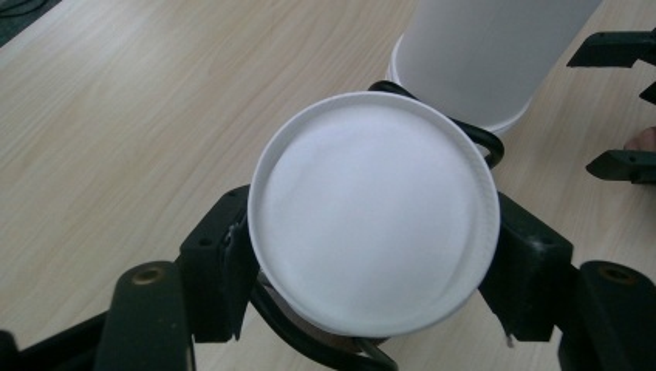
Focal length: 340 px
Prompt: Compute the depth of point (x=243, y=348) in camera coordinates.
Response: Maybe 0.227m.

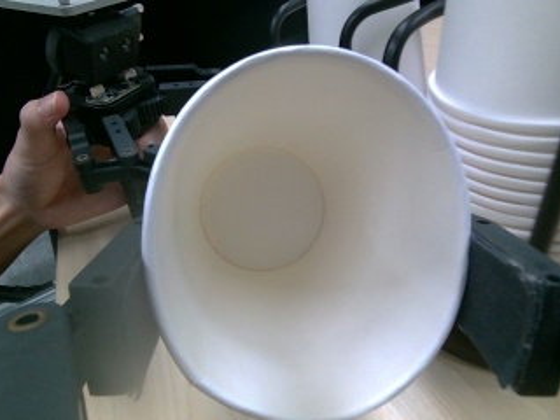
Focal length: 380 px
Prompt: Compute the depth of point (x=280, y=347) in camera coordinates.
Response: Maybe 0.091m.

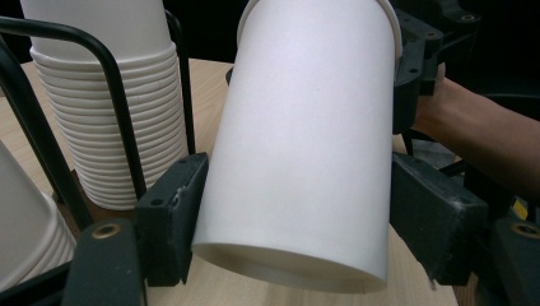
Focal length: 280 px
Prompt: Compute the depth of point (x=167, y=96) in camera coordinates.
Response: Maybe 0.170m.

